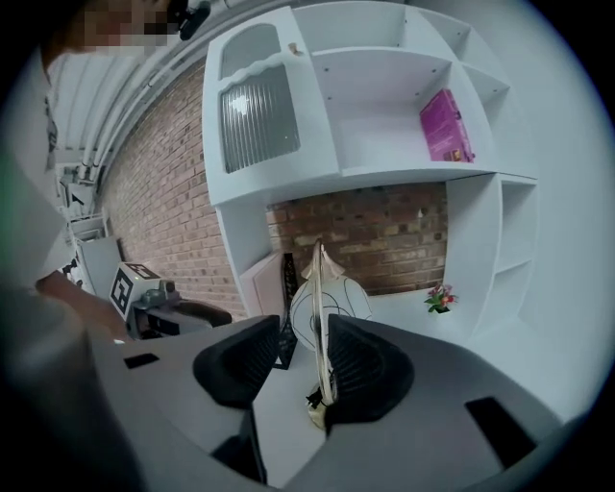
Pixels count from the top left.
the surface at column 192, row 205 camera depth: 0.706 meters
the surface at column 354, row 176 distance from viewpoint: 0.259 meters
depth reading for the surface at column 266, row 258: 0.449 meters
